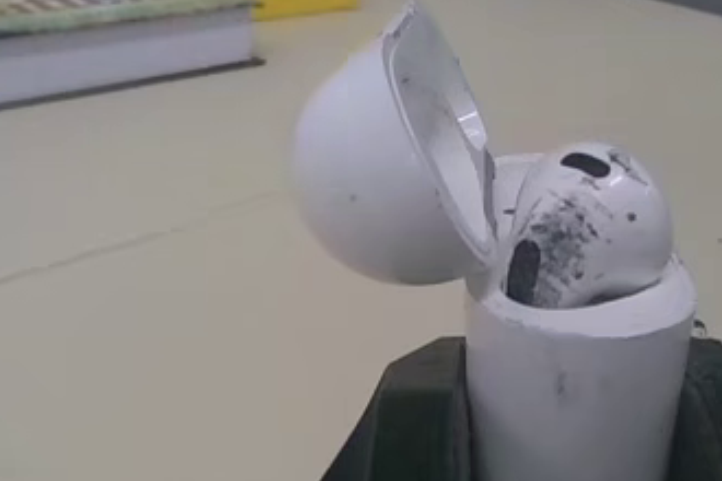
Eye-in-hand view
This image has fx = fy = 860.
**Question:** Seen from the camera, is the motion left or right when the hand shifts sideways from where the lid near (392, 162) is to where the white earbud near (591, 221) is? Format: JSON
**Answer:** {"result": "right"}

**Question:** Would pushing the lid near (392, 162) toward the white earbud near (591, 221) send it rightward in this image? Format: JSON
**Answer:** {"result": "yes"}

